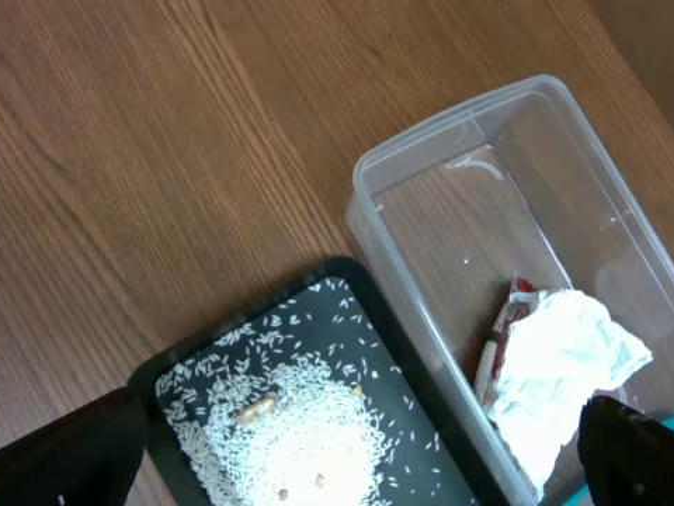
Prompt: What advance is still needed to bring the fingertips level with the black tray located at (x=337, y=307)?
Response: Approx. 23.8 cm.

Prompt: The black tray located at (x=337, y=307) is on the left or the right of the end effector?
Response: Left, no doubt.

